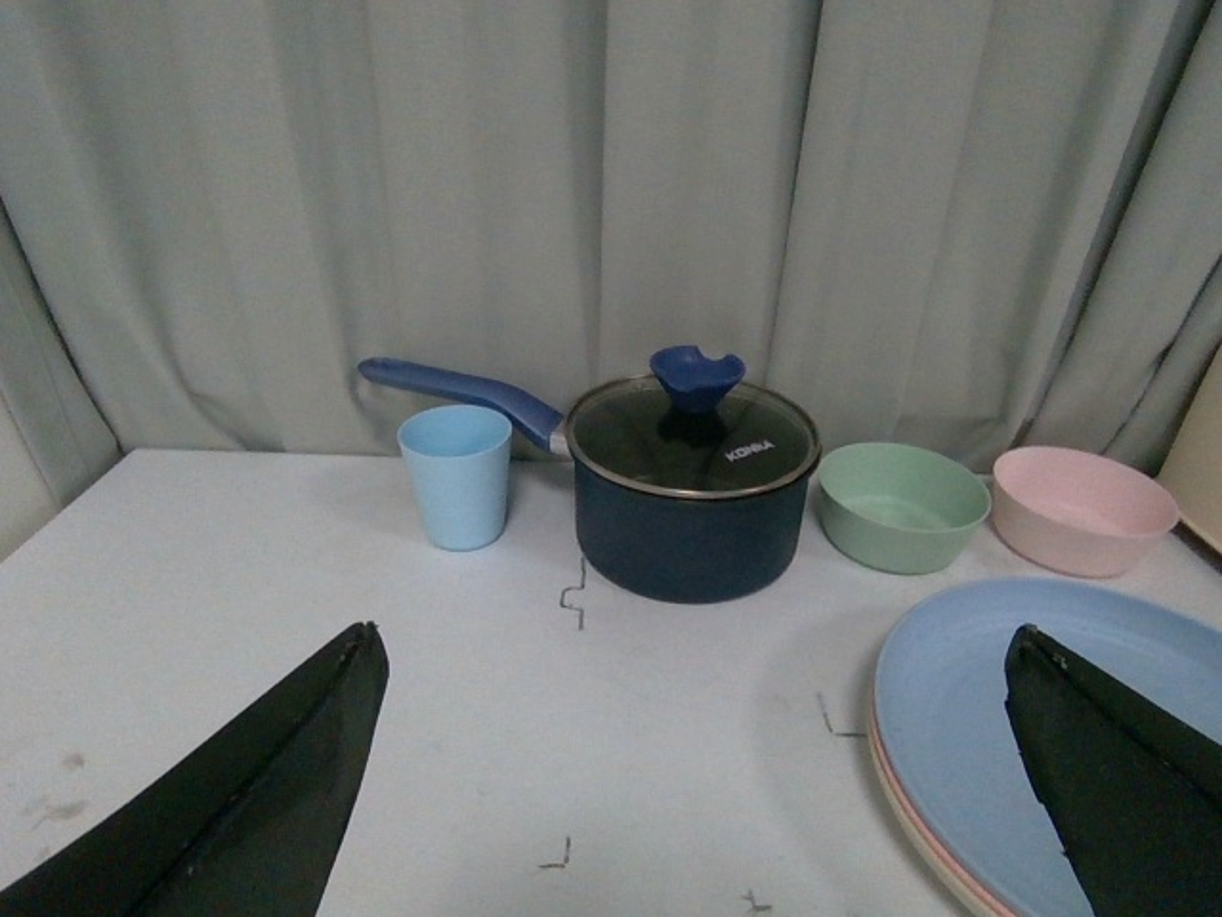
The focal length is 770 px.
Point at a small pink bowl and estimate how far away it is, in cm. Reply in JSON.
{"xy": [1058, 495], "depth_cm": 60.6}
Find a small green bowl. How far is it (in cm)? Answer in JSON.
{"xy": [902, 507], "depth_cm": 59.5}
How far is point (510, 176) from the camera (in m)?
0.502
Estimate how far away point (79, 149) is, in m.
0.493
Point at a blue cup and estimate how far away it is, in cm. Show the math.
Location: (472, 434)
Endpoints: (454, 405), (454, 549)
Size in pixels = 549 - 405 = 144 px
Actual size ~ 10.4 cm
Depth = focal length * actual size / size in pixels = 770 * 10.4 / 144 = 55.6 cm
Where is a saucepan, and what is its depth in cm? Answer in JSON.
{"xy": [655, 526], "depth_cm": 46.7}
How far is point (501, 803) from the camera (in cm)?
37.3
